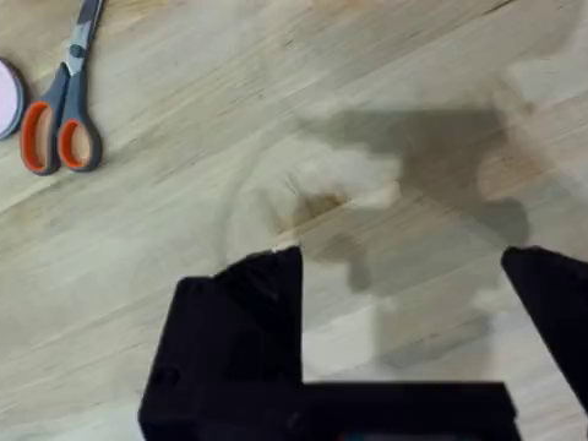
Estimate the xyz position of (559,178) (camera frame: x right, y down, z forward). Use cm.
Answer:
(21.7, -3.4, 36.1)

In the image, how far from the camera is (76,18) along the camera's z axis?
1.369ft

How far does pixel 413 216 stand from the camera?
1.256ft

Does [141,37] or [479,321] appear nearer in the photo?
[479,321]

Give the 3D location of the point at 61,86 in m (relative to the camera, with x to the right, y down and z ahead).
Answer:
(-0.213, -0.123, 0.415)

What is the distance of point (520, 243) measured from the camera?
1.217 ft

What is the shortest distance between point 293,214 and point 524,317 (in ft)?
0.713

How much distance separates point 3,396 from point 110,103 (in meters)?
0.326

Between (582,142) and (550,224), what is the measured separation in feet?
0.229

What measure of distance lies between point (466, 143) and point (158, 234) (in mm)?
287

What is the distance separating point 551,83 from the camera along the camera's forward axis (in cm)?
35.5

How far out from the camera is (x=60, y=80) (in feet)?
1.361

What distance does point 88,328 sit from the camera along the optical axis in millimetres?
445

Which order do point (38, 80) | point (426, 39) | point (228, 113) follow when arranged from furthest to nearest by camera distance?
point (38, 80), point (228, 113), point (426, 39)

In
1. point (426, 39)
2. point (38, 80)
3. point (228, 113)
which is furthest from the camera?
point (38, 80)

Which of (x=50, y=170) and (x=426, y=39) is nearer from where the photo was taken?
(x=426, y=39)

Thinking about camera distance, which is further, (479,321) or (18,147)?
(18,147)

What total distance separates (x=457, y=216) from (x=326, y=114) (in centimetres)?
14.2

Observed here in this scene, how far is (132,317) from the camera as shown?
43.6cm

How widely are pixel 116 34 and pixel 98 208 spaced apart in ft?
0.530

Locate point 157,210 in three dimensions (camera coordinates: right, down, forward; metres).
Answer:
(-0.128, -0.010, 0.422)

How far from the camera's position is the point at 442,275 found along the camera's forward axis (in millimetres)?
384

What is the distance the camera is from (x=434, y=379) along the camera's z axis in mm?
393
